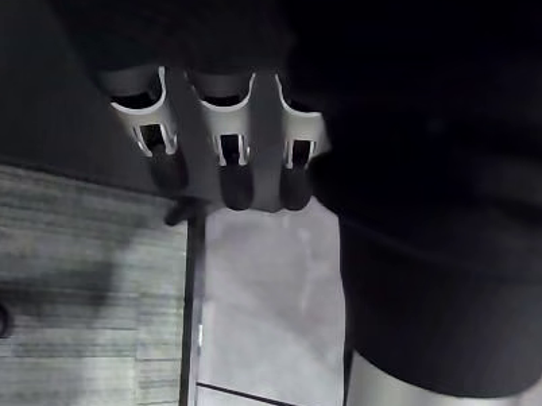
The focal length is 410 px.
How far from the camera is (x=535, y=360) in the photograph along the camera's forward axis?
2.53 inches

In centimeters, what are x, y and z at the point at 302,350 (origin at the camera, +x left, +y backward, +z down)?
(-3.3, -40.4, 15.2)

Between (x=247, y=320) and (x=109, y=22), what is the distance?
48.3cm

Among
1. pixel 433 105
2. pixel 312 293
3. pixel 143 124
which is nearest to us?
pixel 433 105

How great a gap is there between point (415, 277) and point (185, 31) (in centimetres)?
5.5

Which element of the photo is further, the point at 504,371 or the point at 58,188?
the point at 58,188

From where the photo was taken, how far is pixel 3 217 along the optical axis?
606 millimetres

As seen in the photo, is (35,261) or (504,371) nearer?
(504,371)

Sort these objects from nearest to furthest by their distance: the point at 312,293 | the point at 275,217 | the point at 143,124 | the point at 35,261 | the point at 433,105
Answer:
1. the point at 433,105
2. the point at 143,124
3. the point at 312,293
4. the point at 275,217
5. the point at 35,261

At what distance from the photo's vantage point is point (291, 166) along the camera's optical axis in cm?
14.2

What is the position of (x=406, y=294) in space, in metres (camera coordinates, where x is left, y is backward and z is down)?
(-0.021, -0.061, 0.014)

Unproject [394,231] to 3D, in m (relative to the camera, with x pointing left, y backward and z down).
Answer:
(-0.017, -0.054, 0.004)

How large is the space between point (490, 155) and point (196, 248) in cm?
68.3

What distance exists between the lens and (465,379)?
61 millimetres

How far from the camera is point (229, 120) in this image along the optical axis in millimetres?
126

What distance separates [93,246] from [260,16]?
25.86 inches

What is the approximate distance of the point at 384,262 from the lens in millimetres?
61

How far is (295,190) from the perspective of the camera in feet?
0.532

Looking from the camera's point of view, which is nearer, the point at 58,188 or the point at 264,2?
the point at 264,2

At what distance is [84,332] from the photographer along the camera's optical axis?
625 millimetres

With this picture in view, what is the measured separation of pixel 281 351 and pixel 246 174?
328mm

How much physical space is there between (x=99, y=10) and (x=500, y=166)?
0.059m

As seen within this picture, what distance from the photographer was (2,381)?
0.558 m
